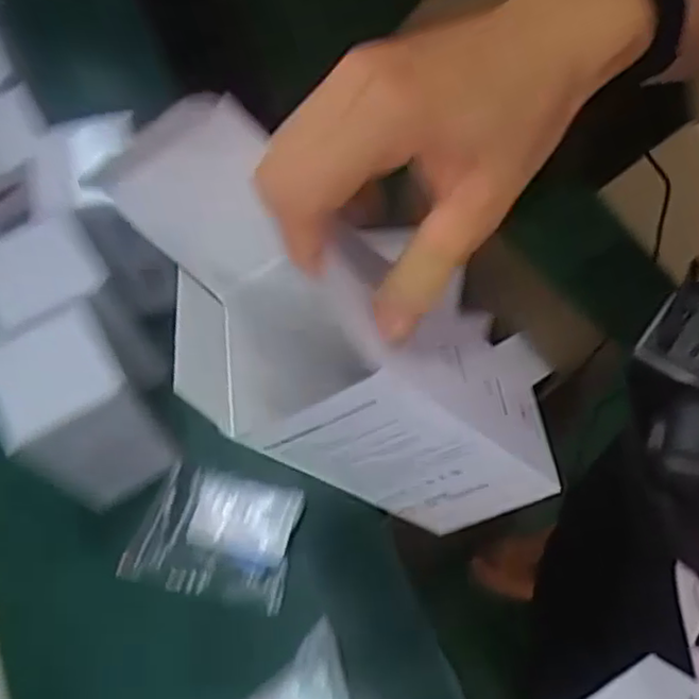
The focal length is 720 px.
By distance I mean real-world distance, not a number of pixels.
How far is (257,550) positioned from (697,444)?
1.072ft

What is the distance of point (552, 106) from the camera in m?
0.251

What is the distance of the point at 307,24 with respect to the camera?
4.766 feet

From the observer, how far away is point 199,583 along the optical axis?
1.770 feet

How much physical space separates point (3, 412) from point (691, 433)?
1.298ft

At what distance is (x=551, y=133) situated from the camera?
0.830 ft

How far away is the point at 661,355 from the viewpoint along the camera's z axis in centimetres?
40.1

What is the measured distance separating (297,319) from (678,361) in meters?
0.221

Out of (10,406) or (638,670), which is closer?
(638,670)

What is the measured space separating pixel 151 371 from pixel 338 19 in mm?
1127

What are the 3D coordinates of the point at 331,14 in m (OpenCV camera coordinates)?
(-0.035, -0.673, 1.446)

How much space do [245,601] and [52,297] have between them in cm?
26.2

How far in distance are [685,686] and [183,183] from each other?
30.1 cm

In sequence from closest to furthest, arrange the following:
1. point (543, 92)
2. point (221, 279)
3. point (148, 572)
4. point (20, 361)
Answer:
point (543, 92) → point (221, 279) → point (20, 361) → point (148, 572)

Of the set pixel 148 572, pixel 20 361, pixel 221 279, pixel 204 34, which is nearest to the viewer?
pixel 221 279

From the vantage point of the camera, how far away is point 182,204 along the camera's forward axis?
10.71 inches

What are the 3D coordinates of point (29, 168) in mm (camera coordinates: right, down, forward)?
(-235, -133, 529)

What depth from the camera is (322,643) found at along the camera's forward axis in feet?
1.549

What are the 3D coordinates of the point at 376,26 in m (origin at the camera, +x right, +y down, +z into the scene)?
(0.058, -0.688, 1.532)

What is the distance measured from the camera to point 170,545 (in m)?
0.551

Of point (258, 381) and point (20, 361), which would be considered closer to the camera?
point (258, 381)

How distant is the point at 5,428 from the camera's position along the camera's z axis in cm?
45.1
